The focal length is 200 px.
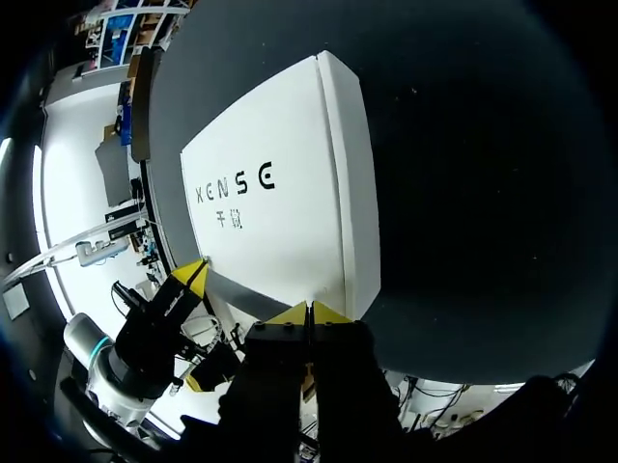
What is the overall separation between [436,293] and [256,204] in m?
0.120

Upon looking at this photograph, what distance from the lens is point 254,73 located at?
0.458 feet

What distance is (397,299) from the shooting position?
0.121m

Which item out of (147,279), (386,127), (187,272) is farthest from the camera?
(147,279)

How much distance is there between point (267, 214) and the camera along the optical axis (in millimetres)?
107

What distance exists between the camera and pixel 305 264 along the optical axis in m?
0.102

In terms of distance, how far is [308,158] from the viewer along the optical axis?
0.268ft

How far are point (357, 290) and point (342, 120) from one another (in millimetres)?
78

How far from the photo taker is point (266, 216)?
109mm

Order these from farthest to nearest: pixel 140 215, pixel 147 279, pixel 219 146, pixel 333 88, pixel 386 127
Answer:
1. pixel 147 279
2. pixel 140 215
3. pixel 219 146
4. pixel 386 127
5. pixel 333 88

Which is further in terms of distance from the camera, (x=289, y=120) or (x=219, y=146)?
(x=219, y=146)

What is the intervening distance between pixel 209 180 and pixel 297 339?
0.130m

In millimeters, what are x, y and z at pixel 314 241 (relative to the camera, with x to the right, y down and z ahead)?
(1, 4, 93)

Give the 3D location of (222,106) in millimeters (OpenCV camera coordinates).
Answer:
(-99, -140, 180)

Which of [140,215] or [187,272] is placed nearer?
[187,272]

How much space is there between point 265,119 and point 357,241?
75 millimetres

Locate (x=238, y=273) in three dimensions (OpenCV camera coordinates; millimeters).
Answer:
(-57, 33, 152)

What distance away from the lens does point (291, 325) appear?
80mm

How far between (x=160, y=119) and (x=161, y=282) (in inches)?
60.08

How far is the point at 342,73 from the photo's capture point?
7.6cm

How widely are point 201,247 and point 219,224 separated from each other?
0.074 metres

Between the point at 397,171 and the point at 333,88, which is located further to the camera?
the point at 397,171

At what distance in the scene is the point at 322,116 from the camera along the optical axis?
7.8 centimetres
